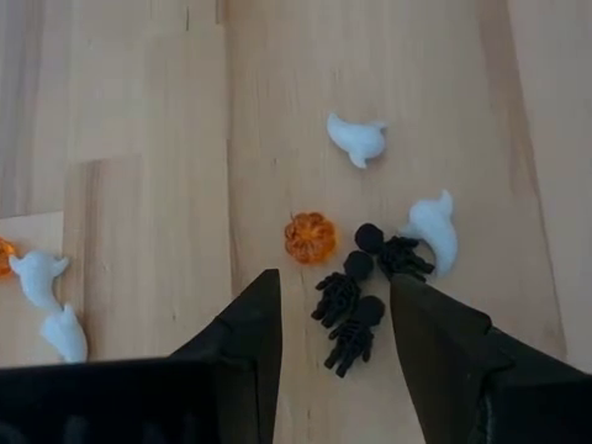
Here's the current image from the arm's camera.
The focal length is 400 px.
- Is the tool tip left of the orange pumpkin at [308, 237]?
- No
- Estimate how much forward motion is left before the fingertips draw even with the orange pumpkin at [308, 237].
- Around 0.064 metres forward.
